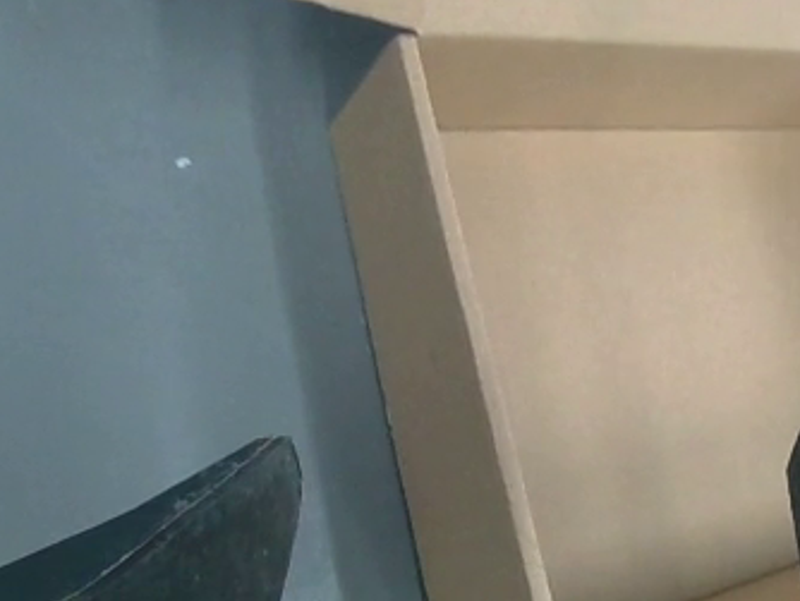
Prompt: How big is the gap between the gripper tips and the box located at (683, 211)?
A. 15.5 centimeters B. 24.0 centimeters
Response: B. 24.0 centimeters

